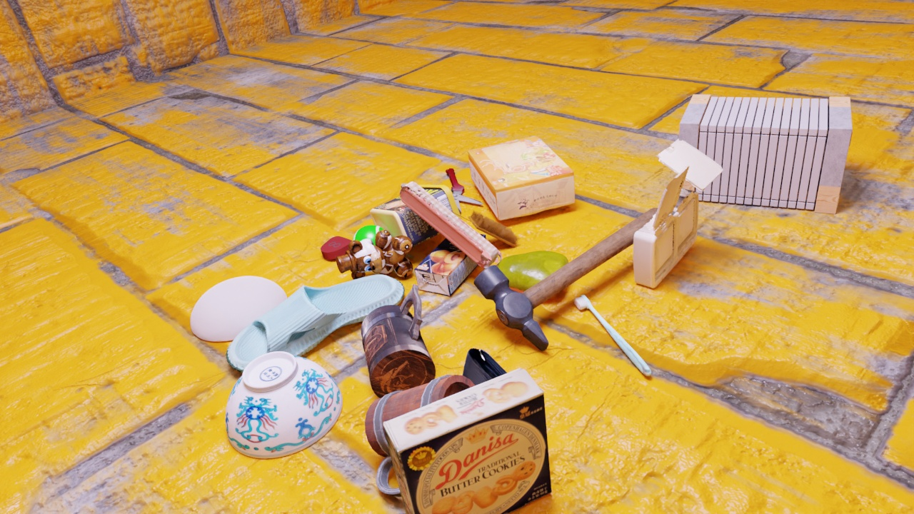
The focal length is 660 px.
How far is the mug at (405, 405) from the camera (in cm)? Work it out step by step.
Edge pixels: (462, 375), (382, 493)
True size across the line of sight ≈ 15.0 cm
Size in the image = √((462 − 382)² + (493 − 375)²) = 143 px
Distance from the camera = focal length × true size / size in the image = 660 × 15.0 / 143 = 69.2 cm
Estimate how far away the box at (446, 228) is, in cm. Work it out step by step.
Edge pixels: (401, 185), (497, 263)
True size across the line of sight ≈ 18.9 cm
Size in the image = √((497 − 401)² + (263 − 185)²) = 124 px
Distance from the camera = focal length × true size / size in the image = 660 × 18.9 / 124 = 100.6 cm
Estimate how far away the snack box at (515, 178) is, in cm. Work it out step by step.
Edge pixels: (476, 188), (569, 167)
True size across the line of sight ≈ 17.5 cm
Size in the image = √((569 − 476)² + (188 − 167)²) = 95 px
Distance from the camera = focal length × true size / size in the image = 660 × 17.5 / 95 = 121.6 cm
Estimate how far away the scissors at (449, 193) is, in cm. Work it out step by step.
Edge pixels: (448, 168), (479, 206)
True size across the line of sight ≈ 9.7 cm
Size in the image = √((479 − 448)² + (206 − 168)²) = 49 px
Distance from the camera = focal length × true size / size in the image = 660 × 9.7 / 49 = 130.7 cm
